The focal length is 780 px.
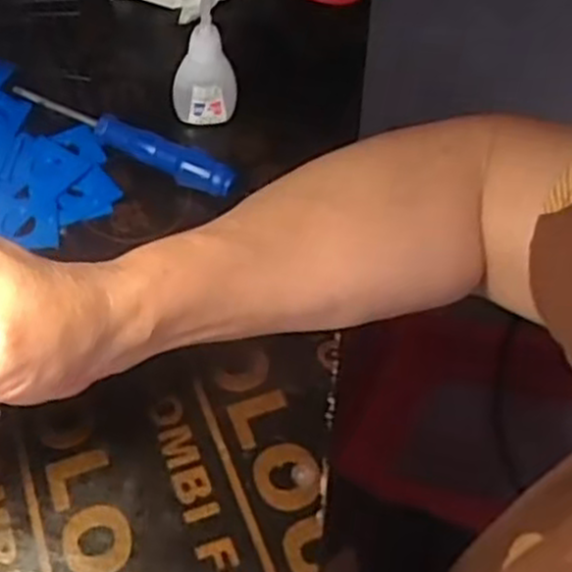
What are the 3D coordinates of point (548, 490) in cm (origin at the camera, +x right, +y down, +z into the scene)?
(10.5, 8.1, 36.3)

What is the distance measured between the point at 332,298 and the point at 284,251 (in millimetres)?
34

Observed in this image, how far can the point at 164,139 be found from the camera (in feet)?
1.373

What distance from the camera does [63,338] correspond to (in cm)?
26.4

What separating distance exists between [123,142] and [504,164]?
197 mm

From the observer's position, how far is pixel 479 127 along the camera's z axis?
38.0 centimetres

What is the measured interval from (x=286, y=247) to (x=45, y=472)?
0.139 meters

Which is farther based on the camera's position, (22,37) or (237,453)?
(22,37)

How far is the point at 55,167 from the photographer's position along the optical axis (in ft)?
1.363

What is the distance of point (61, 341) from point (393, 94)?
59.98 inches

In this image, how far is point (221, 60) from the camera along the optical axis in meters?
0.415

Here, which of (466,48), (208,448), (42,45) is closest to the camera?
(208,448)

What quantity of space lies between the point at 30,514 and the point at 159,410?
0.226ft

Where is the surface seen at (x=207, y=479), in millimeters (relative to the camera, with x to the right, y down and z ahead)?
(-34, 79, 339)

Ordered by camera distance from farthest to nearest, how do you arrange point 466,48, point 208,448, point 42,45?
point 466,48
point 42,45
point 208,448

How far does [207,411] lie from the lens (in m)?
0.354

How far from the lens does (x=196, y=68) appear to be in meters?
0.414

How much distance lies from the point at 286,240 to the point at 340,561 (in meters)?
0.269

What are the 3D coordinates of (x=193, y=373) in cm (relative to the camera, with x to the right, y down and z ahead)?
(-4.3, 3.9, 36.4)

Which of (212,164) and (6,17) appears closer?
(212,164)

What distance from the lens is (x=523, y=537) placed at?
0.385 metres

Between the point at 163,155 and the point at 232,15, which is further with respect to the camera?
the point at 232,15

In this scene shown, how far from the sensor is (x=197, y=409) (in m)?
0.354
